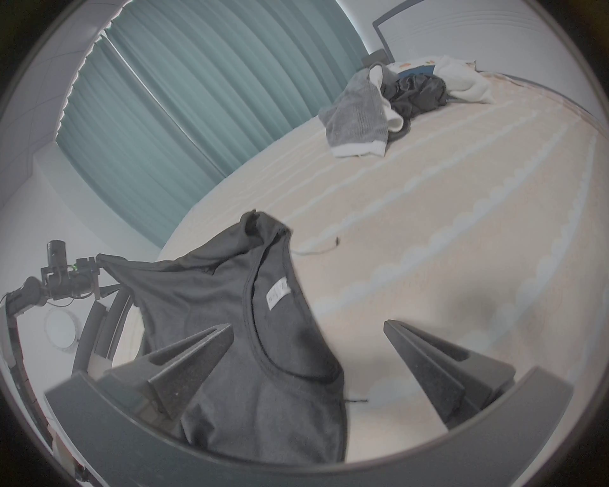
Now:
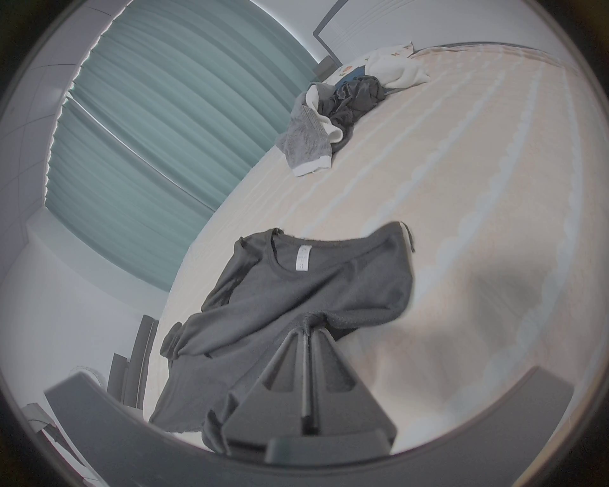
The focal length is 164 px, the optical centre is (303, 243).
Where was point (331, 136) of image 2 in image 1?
[390, 123]
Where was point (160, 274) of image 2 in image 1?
[156, 229]
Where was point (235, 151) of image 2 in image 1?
[261, 120]
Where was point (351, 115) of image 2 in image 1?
[410, 109]
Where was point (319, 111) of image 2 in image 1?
[381, 93]
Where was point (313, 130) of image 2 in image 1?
[372, 109]
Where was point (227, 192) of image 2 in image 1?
[243, 160]
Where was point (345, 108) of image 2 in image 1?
[406, 100]
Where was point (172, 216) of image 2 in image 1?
[181, 173]
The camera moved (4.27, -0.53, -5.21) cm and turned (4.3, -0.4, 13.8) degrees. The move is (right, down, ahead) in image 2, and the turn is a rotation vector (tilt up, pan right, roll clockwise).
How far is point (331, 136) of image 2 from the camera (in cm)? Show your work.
Match in image 1: (390, 123)
Lens distortion: too large to triangulate
Estimated depth ≈ 28.7 cm
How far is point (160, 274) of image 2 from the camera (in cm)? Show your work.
Match in image 1: (156, 229)
Lens distortion: too large to triangulate
Estimated depth ≈ 183.1 cm
